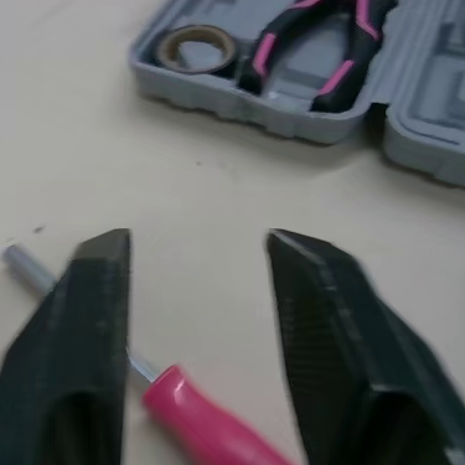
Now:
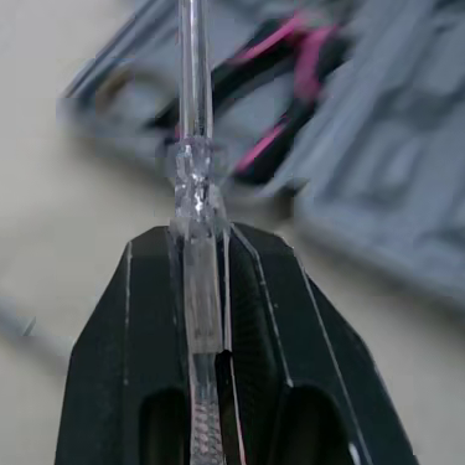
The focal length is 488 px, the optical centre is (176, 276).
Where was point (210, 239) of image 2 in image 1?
moved
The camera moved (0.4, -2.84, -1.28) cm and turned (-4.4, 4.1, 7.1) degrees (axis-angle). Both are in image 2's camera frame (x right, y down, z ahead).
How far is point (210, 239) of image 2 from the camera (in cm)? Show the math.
Match in image 1: it moved, so can't triangulate
Depth ~ 8.7 cm
